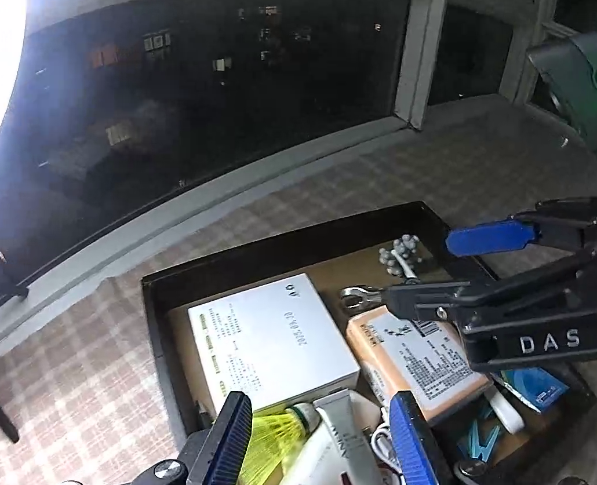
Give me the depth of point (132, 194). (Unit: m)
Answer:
0.446 m.
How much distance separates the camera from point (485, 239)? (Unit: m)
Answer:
0.195 m.
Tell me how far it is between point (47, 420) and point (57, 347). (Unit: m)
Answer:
0.090 m.
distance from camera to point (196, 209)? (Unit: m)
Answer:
0.488 m.
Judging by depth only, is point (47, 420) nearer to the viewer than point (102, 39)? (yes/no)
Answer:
Yes.
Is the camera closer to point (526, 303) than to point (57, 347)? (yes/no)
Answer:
Yes.
